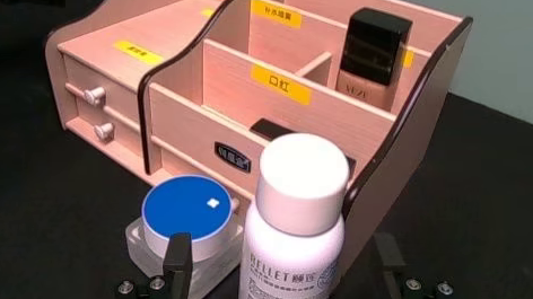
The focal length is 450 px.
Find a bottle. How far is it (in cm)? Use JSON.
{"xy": [295, 223], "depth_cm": 17.1}
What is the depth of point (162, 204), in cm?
27.1
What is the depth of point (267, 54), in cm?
39.7
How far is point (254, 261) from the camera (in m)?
0.185
